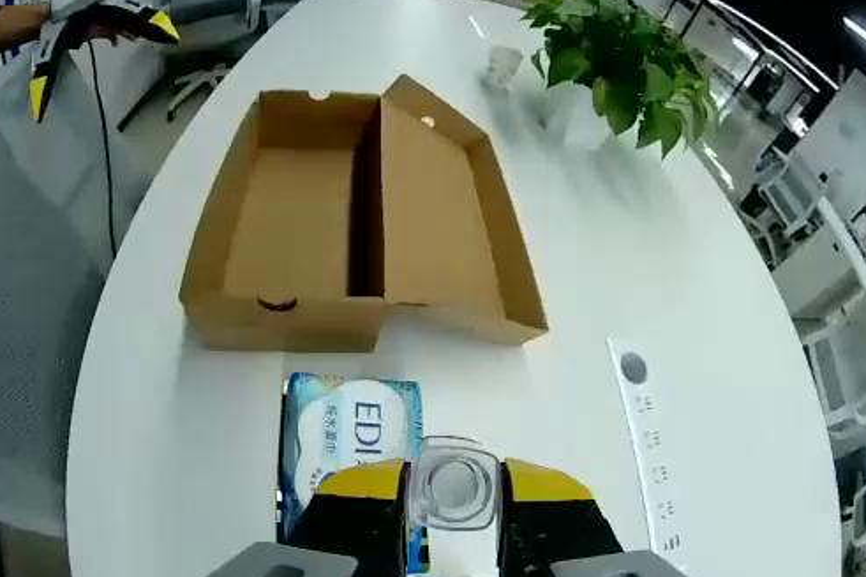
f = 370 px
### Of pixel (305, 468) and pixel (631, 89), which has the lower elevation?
pixel (305, 468)

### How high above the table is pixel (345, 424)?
6.4 cm

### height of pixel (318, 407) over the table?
6.4 cm

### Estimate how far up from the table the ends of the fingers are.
17.9 cm

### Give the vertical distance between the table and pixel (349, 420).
6.4 cm

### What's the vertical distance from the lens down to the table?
30.7 cm

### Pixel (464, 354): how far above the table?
0.0 cm

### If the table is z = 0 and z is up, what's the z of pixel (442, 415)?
0.0 cm

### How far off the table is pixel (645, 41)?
25.4 cm

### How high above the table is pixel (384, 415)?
6.1 cm

